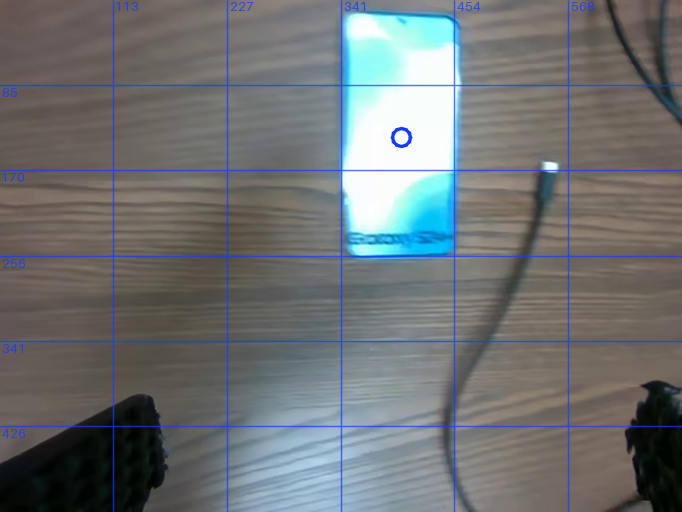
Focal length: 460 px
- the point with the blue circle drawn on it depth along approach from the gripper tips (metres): 0.237
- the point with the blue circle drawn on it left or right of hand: right
